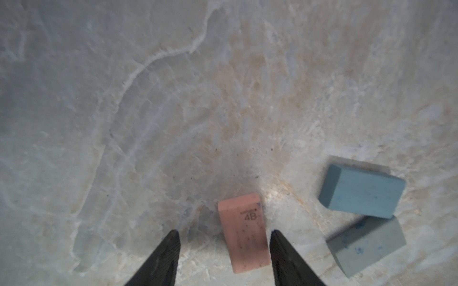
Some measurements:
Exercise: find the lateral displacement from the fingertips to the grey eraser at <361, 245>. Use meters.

Estimate: 0.087 m to the right.

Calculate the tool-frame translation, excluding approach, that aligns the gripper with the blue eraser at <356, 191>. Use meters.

Move 0.076 m to the right and 0.024 m up.

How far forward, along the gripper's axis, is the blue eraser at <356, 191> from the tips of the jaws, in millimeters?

The blue eraser at <356, 191> is 9 mm ahead.

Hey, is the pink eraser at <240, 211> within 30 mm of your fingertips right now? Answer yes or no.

Yes

